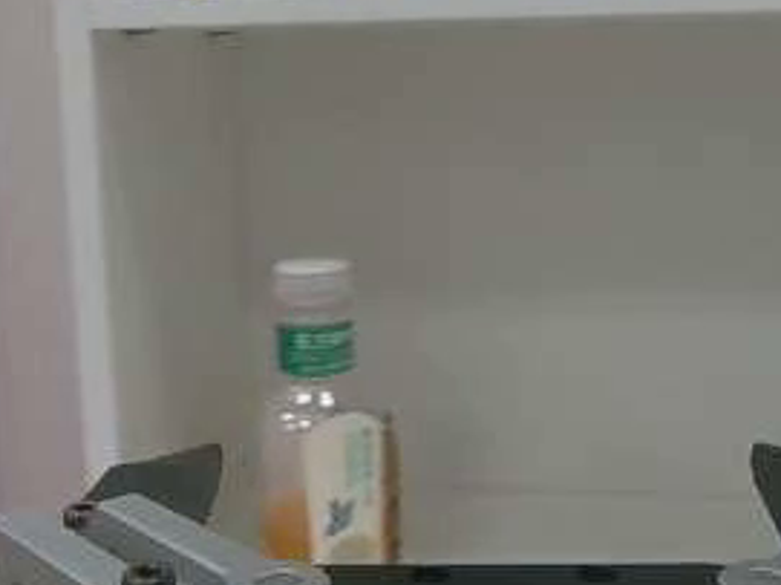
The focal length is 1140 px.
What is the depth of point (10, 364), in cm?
86.3
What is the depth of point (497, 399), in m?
0.803
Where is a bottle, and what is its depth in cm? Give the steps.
Pixel: (315, 332)
Endpoints: (267, 406), (339, 411)
Size in the image = √((339 − 267)² + (411 − 406)²) = 72 px
Actual size ≈ 3.9 cm
Depth = focal length × actual size ÷ size in the image = 1140 × 3.9 ÷ 72 = 61.8 cm
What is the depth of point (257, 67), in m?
0.791
